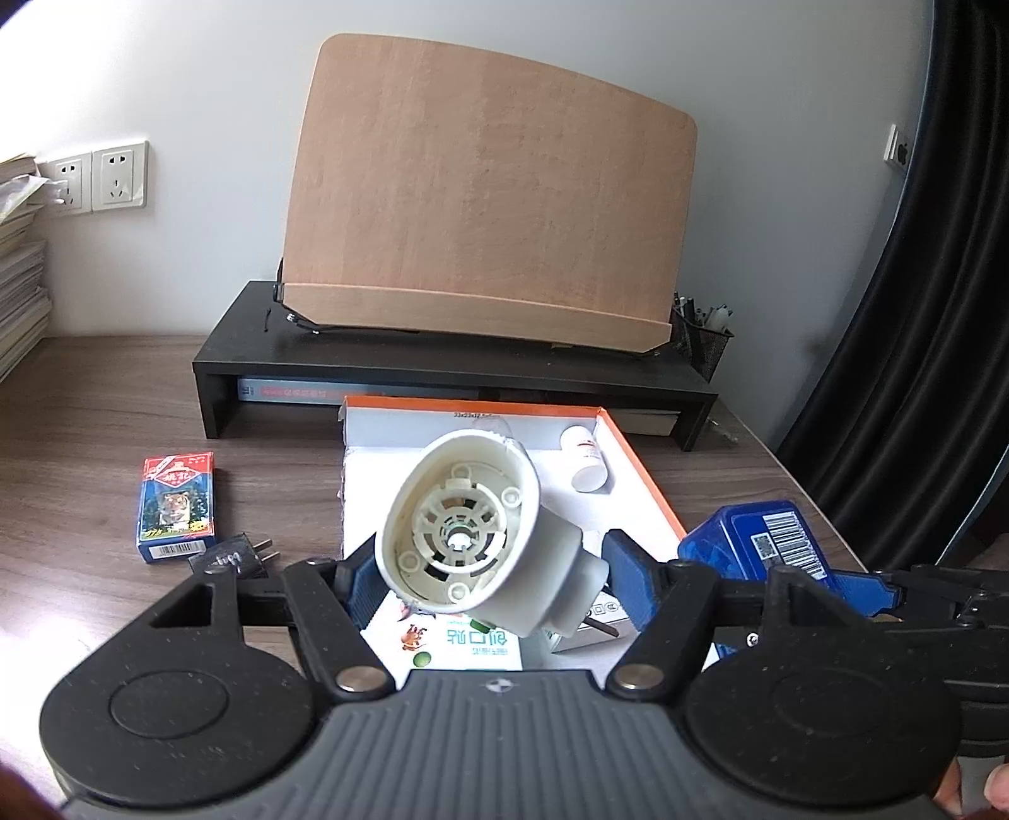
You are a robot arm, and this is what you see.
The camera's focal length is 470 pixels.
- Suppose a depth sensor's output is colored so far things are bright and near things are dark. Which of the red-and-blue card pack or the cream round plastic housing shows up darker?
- The cream round plastic housing.
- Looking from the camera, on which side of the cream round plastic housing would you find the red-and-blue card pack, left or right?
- Left.
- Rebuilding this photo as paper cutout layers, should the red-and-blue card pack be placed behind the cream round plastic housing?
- Yes.
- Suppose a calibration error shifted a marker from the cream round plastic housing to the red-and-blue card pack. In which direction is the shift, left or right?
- Left.
